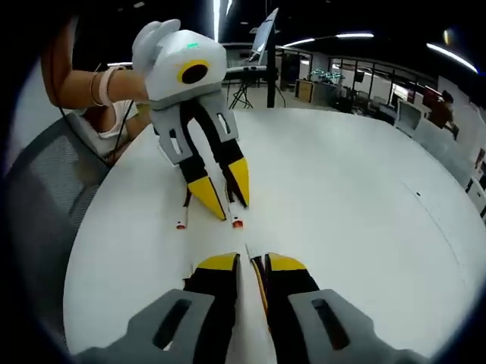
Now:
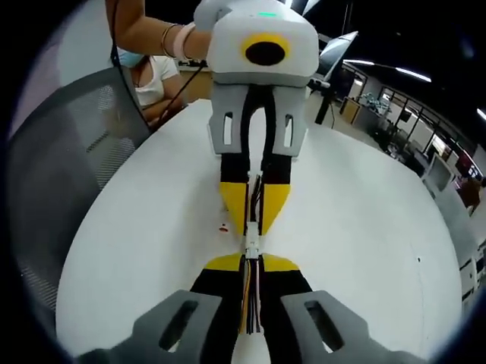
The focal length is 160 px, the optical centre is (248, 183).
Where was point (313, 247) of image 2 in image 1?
[290, 217]
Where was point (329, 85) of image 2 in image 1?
[265, 67]
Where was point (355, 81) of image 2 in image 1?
[302, 62]
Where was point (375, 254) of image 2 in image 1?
[368, 201]
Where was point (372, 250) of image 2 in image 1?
[363, 199]
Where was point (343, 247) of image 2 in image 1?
[327, 206]
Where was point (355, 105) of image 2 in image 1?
[308, 84]
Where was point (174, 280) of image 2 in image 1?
[151, 292]
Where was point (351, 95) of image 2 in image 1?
[301, 77]
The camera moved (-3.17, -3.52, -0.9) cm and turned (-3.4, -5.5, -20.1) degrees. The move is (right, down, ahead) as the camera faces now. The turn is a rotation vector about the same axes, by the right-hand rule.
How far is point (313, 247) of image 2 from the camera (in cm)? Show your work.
Match in image 1: (290, 217)
Lens distortion: too large to triangulate
Depth ≈ 16.9 cm
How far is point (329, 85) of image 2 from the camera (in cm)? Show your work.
Match in image 1: (265, 67)
Lens distortion: too large to triangulate
Depth ≈ 39.8 cm
